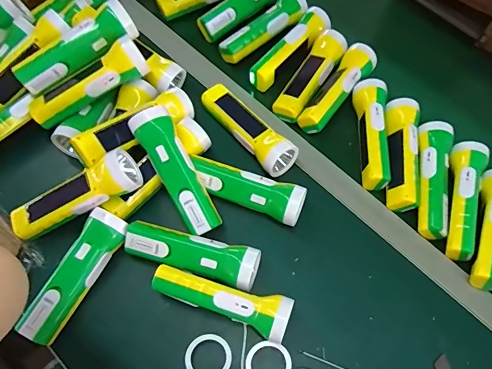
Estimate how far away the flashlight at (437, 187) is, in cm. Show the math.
Edge pixels: (436, 120), (434, 240)
Physical size: about 17.0 cm
Size in the image = sqrt((436 - 434)^2 + (240 - 120)^2) = 120 px
Focal length: about 380 px
Depth = focal length * physical size / size in the image = 380 * 17.0 / 120 = 53.8 cm
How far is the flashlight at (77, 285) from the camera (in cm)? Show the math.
Edge pixels: (114, 215), (31, 341)
Physical size: about 18.2 cm
Size in the image = sqrt((114 - 31)^2 + (341 - 215)^2) = 151 px
Depth = focal length * physical size / size in the image = 380 * 18.2 / 151 = 45.8 cm
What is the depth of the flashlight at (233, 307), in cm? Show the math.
Edge pixels: (152, 277), (288, 321)
Physical size: about 17.1 cm
Size in the image = sqrt((288 - 152)^2 + (321 - 277)^2) = 143 px
Depth = focal length * physical size / size in the image = 380 * 17.1 / 143 = 45.4 cm
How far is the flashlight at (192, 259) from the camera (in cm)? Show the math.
Edge pixels: (126, 228), (257, 271)
Physical size: about 17.3 cm
Size in the image = sqrt((257 - 126)^2 + (271 - 228)^2) = 138 px
Depth = focal length * physical size / size in the image = 380 * 17.3 / 138 = 47.6 cm
